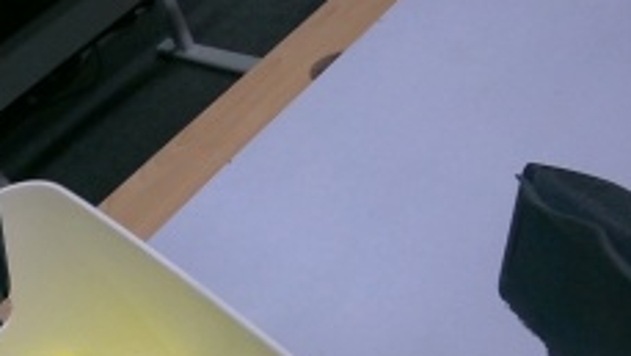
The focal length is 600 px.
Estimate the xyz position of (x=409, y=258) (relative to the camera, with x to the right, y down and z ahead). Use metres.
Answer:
(0.052, 0.047, 0.357)

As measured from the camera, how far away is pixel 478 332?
31.3cm

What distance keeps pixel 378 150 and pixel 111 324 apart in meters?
0.221

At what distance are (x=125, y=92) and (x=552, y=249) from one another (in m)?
2.006

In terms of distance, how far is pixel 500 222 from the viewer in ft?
1.189

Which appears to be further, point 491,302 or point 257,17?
point 257,17

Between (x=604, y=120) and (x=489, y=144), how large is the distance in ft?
0.220

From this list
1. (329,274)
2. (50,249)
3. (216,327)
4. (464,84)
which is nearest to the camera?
(216,327)

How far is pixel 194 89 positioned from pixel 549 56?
1516mm

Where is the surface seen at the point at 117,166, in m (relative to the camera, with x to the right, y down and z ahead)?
(-0.571, -0.033, 1.663)

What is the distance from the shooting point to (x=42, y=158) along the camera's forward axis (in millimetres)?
1776

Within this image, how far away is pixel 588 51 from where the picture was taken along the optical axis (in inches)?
18.02

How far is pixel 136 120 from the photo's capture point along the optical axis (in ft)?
5.951

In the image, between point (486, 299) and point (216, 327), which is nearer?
point (216, 327)

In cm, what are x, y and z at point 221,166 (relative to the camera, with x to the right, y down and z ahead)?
(-7.6, -0.9, 47.8)

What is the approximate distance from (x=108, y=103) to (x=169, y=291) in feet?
6.089

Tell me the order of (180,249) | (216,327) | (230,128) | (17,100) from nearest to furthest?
(216,327)
(180,249)
(230,128)
(17,100)

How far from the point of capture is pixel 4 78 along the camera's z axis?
1.569m

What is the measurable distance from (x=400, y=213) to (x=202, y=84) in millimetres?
1583

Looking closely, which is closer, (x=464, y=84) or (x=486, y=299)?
(x=486, y=299)

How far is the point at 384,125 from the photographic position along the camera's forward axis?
449 millimetres

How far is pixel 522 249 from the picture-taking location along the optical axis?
0.097m

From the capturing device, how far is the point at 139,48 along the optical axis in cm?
215.8
